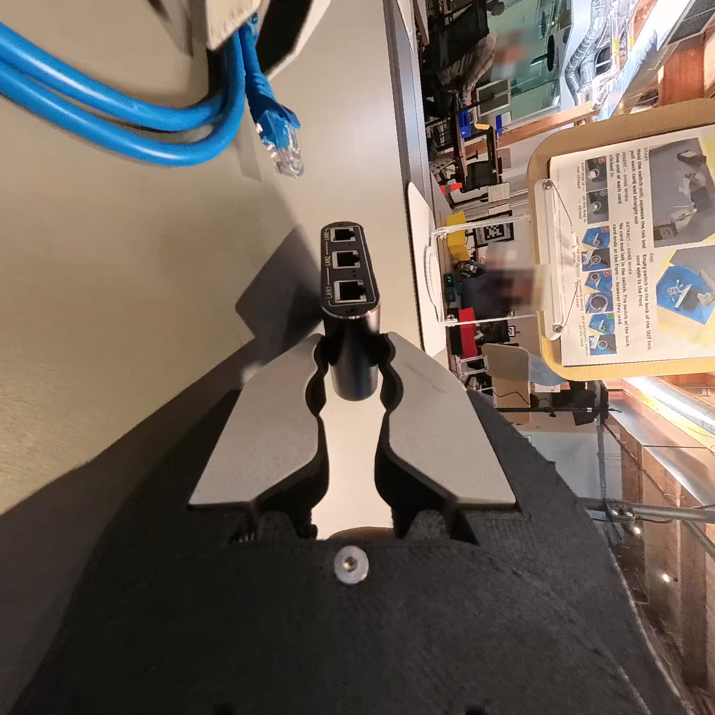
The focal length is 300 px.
### Can you tell if the instruction sheet @ (619, 240) is closer to the camera than the switch @ (350, 270)?
no

### Compare the spot at (63, 475) with the spot at (678, 343): which one is closer to the camera? Reply in plain English.
The spot at (63, 475) is closer to the camera.

### please estimate depth for the spot at (494, 141)
I need it in centimetres. Reply in plain English.
Looks like 449.8 centimeters.

### Identify the one closer to the camera: the spot at (594, 153) or the spot at (302, 193). Reply in plain English.
The spot at (302, 193), by the look of it.

### Depth to the spot at (627, 290), please. I need it in centimetres. Reply in plain English.
The depth is 39.5 centimeters.

### Could you check if the spot at (633, 2) is closer to the camera than 200 centimeters?
no

